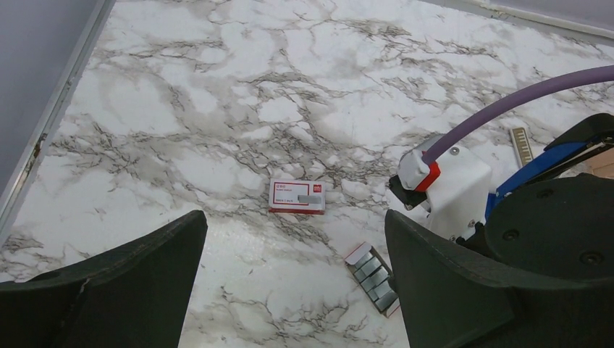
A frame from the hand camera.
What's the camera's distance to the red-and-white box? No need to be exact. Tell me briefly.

Close to 38 centimeters.

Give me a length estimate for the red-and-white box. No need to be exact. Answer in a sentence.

It's 7 centimeters long.

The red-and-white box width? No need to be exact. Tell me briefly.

4 centimeters or so.

